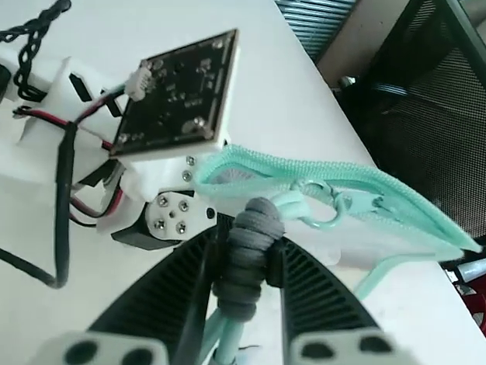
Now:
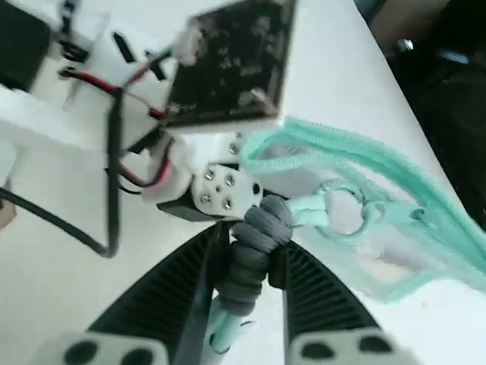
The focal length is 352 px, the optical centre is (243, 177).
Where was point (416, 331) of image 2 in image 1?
hidden
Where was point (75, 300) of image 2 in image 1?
[22, 340]
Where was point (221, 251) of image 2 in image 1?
on the gripper
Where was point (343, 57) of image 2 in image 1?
[292, 92]
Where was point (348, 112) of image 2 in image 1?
[299, 142]
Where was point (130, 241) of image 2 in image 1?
[83, 273]
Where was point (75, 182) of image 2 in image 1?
[23, 214]
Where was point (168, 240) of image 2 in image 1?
[124, 271]
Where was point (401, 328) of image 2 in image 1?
hidden
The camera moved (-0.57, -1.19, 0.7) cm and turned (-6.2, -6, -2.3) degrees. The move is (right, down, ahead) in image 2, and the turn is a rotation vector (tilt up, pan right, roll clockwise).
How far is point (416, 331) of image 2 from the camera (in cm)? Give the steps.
Match in image 1: hidden, so can't triangulate
Depth by eye ≈ 38.5 cm
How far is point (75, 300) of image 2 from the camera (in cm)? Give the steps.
Match in image 1: (22, 340)
Lens distortion: small
Without the rotation = (22, 340) rotated by (6.2, 6, 2.3) degrees = (73, 281)
Disparity in y = 281 − 300 = -19 px
Pixels from centre = 281 − 177 = 104 px
Depth = (focal length × move down − pixels from centre × move ahead) / disparity = (352 × (-1.19) − 104 × 0.7) / (-19) = (-418.88 − 72.8) / (-19) = -491.68 / (-19) = 25.9 cm
